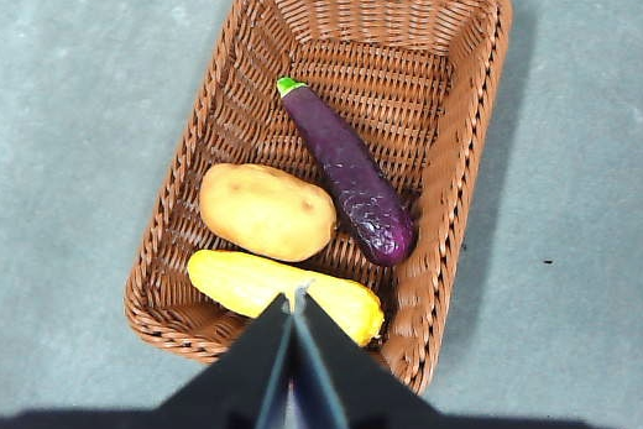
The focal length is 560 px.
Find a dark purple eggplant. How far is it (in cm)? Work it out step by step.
Pixel: (350, 177)
Opposite edges: (324, 180), (368, 153)
Size in the image = sqrt((368 - 324)^2 + (180 - 153)^2) = 52 px
True size ≈ 3.4 cm
Depth = focal length * true size / size in the image = 560 * 3.4 / 52 = 36.6 cm
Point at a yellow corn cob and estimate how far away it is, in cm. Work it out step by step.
Pixel: (254, 281)
Opposite edges: (187, 270), (383, 319)
Size in the image = sqrt((383 - 187)^2 + (319 - 270)^2) = 202 px
True size ≈ 13.2 cm
Depth = focal length * true size / size in the image = 560 * 13.2 / 202 = 36.6 cm
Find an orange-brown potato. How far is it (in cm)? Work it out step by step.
Pixel: (266, 210)
Opposite edges: (200, 194), (335, 228)
Size in the image = sqrt((335 - 200)^2 + (228 - 194)^2) = 139 px
True size ≈ 9.1 cm
Depth = focal length * true size / size in the image = 560 * 9.1 / 139 = 36.7 cm
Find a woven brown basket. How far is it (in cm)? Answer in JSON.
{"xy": [439, 198], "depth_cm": 34.8}
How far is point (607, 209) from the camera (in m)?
0.370
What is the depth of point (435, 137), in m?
0.404
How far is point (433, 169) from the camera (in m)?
0.378
